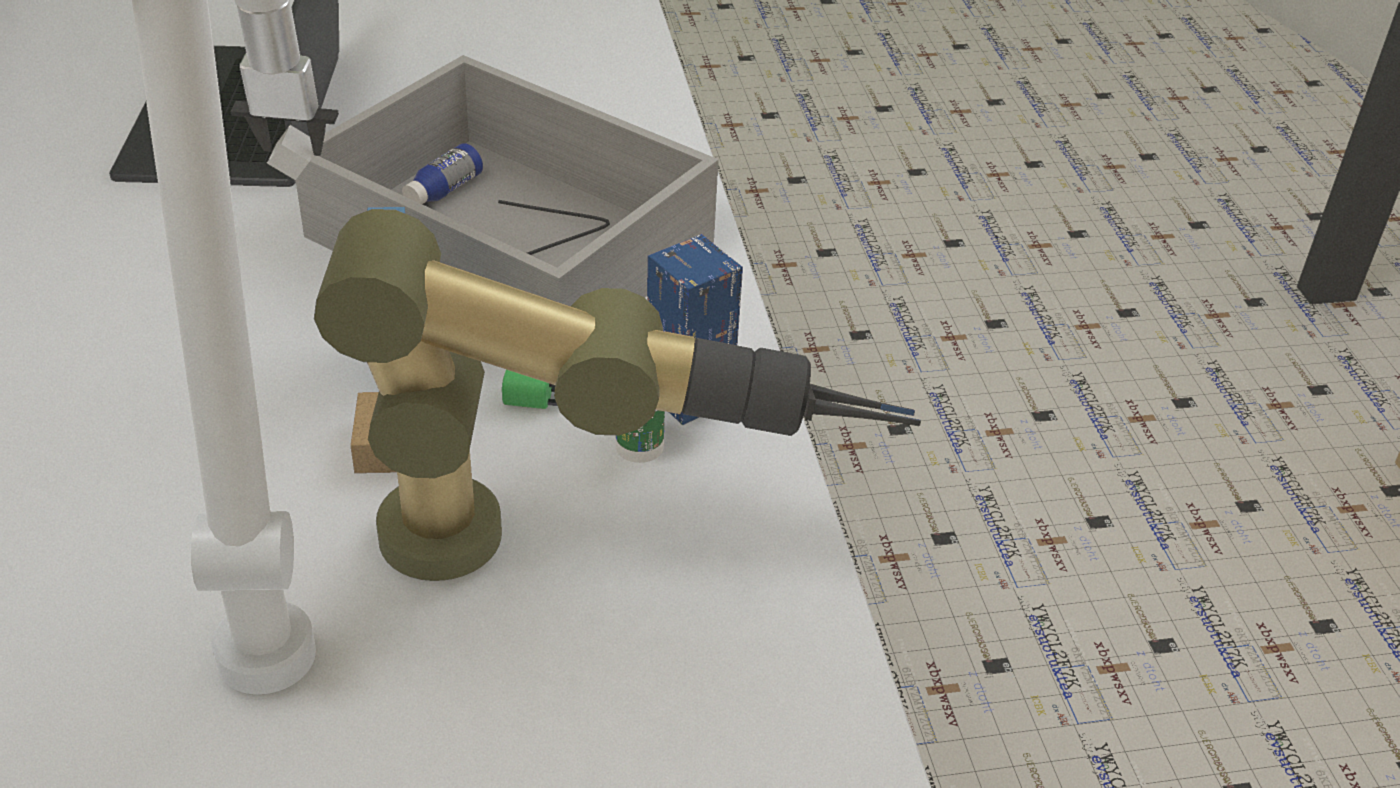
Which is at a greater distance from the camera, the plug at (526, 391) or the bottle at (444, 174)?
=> The bottle
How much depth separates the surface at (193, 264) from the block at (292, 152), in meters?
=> 0.39 m
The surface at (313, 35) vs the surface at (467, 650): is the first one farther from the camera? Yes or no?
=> Yes
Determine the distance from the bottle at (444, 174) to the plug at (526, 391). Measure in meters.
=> 0.42 m
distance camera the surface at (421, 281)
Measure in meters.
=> 1.30 m
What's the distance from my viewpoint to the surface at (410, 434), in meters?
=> 1.37 m
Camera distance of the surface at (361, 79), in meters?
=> 2.19 m
